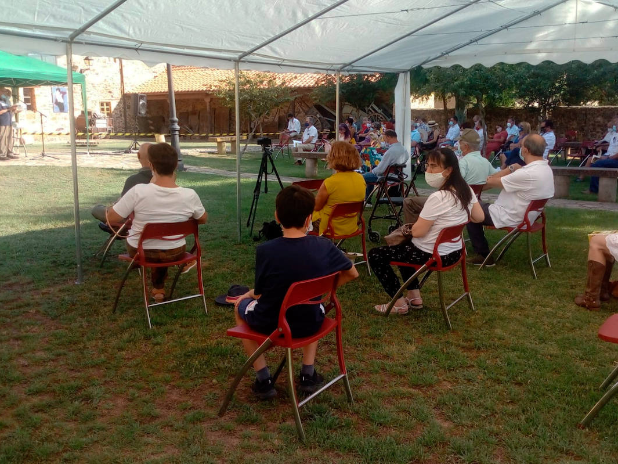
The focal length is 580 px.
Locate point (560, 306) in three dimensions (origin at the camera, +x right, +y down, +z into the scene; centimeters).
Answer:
(203, 60, 453)

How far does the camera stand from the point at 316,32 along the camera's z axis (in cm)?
628

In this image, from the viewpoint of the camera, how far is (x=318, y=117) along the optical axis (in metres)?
25.4

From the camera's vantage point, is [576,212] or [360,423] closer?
[360,423]

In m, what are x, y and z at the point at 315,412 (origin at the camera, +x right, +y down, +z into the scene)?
(0.03, 0.92, 2.95)

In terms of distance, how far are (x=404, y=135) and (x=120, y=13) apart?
22.2ft

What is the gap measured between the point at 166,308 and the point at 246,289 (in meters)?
1.32

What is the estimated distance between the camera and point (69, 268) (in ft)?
18.5

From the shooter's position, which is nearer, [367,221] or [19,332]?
[19,332]

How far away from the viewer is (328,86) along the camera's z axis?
23714 mm

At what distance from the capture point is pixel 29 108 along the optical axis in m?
27.0

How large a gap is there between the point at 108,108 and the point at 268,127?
9.39 meters

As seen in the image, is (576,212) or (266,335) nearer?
(266,335)

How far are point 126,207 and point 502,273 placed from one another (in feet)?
11.4

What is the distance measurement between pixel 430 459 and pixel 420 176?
11.3m

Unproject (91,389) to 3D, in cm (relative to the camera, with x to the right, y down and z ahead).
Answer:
(-120, 87, 326)

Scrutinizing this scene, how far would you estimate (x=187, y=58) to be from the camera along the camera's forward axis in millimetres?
6012

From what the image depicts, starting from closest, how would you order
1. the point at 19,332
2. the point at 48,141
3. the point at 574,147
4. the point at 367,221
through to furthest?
1. the point at 19,332
2. the point at 367,221
3. the point at 574,147
4. the point at 48,141

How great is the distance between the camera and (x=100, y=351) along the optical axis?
3785 millimetres

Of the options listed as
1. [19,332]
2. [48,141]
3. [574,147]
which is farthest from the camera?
[48,141]

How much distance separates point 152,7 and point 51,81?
1219cm

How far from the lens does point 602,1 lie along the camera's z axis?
621 centimetres

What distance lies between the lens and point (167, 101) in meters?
30.5
